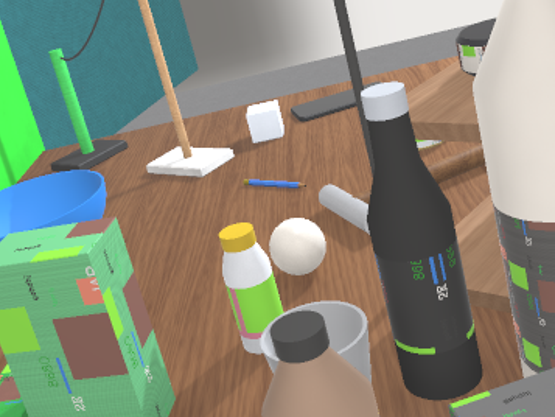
Say the depth of the bottle @ (417, 257). In centimeters, please. Roughly is fine. Tell me briefly.
Answer:
The camera is separated from the bottle @ (417, 257) by 58 cm.
Guess how far pixel (429, 285) is from the lens. In centimeters, please. Roughly is fine. Tell me briefly.
Answer:
Seen from the camera, pixel (429, 285) lies at a depth of 59 cm.
Measure how far the bottle @ (417, 257) and the block @ (265, 122) are from each other. In centimeters, please. Roughly is fine. Tell me briefly.
Answer:
The actual distance between the bottle @ (417, 257) and the block @ (265, 122) is close to 70 cm.
